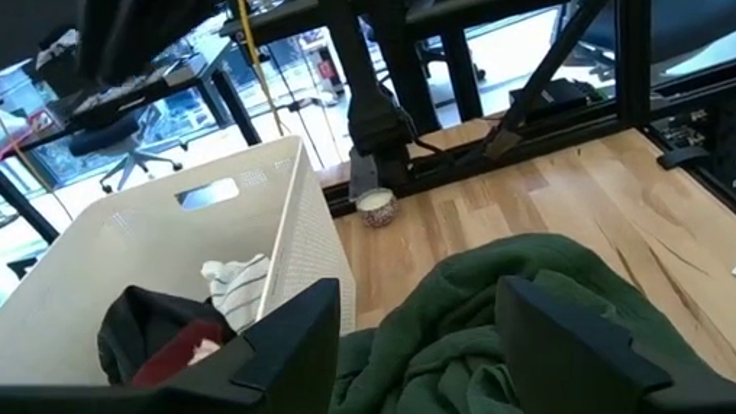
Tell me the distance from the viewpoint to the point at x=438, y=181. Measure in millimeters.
Approx. 768mm
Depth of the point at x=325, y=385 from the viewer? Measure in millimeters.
Approx. 86mm
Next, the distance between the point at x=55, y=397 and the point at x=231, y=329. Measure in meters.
Approx. 0.432m
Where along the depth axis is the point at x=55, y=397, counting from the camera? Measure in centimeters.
Approx. 3.5cm
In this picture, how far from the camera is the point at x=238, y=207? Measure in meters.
Approx. 0.582m
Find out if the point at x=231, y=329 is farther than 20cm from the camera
Yes
